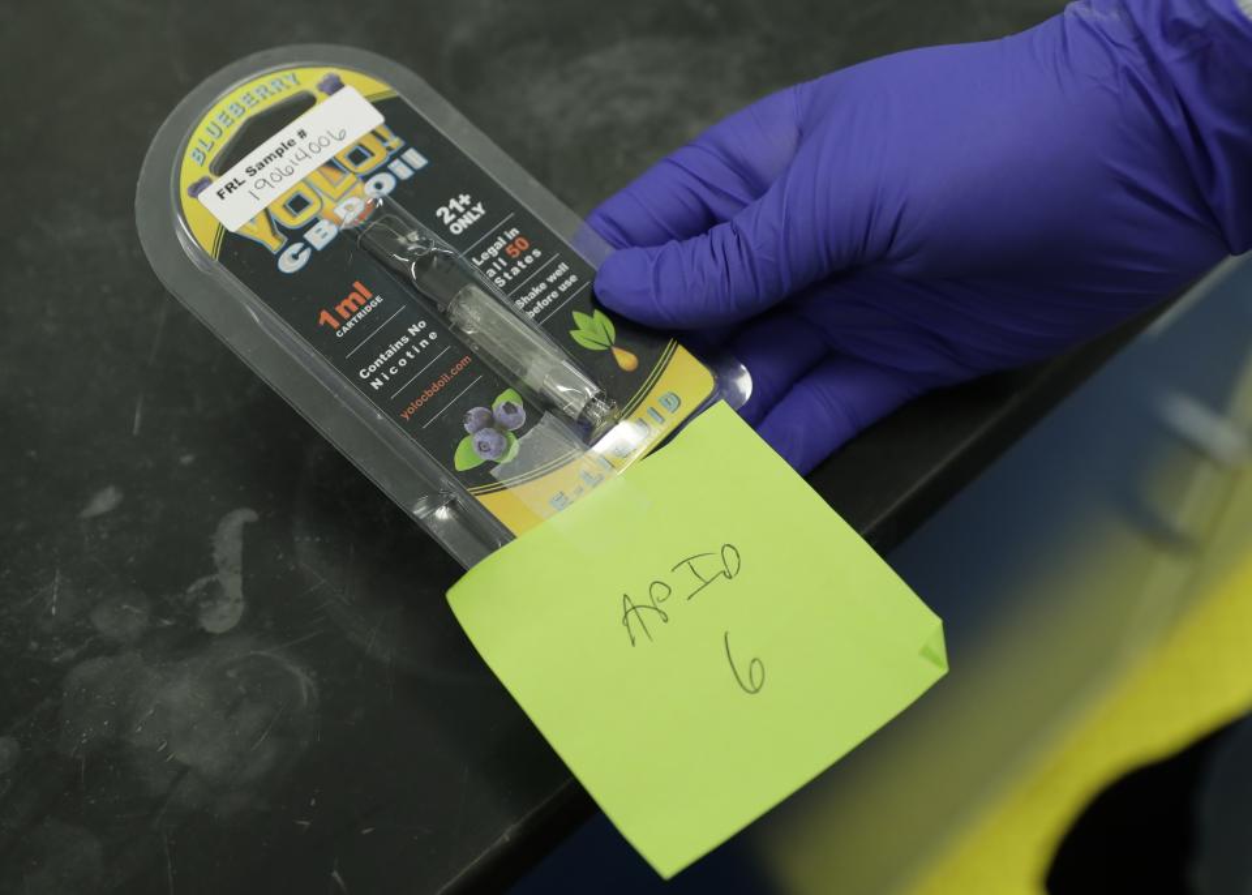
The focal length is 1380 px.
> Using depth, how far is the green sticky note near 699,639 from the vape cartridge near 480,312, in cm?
8.8 cm
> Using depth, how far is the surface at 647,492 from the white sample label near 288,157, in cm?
11.2 cm
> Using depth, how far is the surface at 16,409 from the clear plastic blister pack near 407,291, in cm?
11.2 cm
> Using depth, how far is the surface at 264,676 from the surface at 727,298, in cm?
14.0 cm
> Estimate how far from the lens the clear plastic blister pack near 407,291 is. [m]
0.312 m
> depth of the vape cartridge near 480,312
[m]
0.308 m
